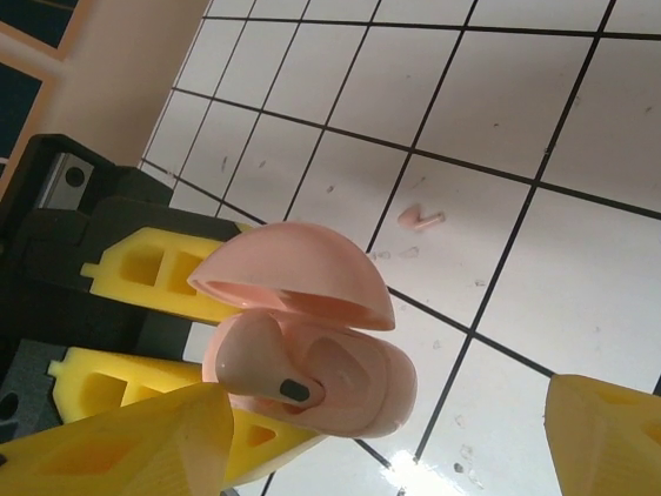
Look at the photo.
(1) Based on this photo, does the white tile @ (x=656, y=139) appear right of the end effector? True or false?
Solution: true
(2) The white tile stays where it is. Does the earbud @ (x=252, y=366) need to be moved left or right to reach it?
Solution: right
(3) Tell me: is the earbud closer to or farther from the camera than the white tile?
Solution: closer
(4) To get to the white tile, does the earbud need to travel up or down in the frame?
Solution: up
